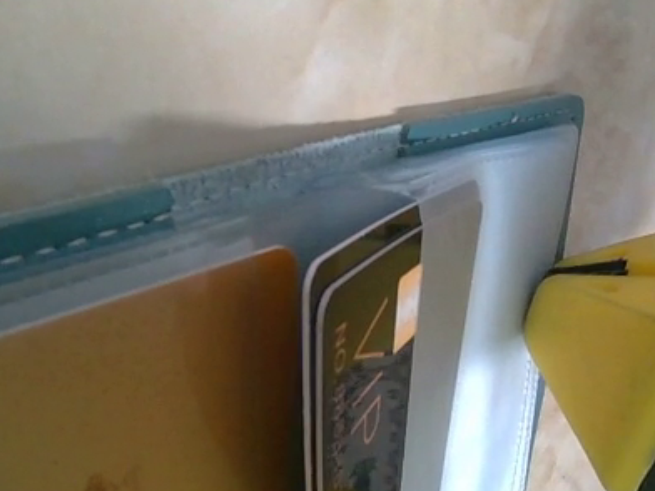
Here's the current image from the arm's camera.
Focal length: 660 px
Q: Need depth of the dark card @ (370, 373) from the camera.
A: 8.3 cm
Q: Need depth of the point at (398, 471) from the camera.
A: 10.0 cm
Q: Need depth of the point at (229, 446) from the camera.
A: 7.6 cm
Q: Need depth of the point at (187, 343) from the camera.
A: 6.9 cm
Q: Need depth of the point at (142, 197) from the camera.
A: 7.0 cm
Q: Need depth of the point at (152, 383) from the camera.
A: 6.7 cm
